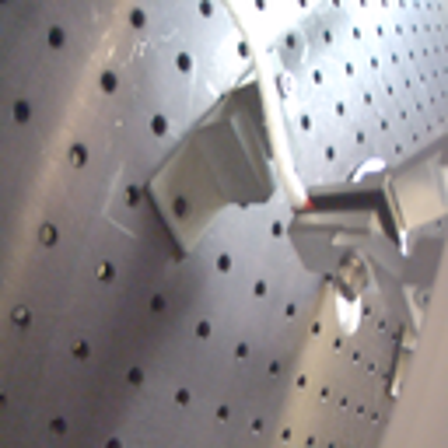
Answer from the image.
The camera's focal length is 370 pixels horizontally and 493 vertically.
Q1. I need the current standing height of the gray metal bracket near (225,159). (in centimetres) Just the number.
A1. 2.9

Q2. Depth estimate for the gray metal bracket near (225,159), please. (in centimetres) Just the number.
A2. 14.7

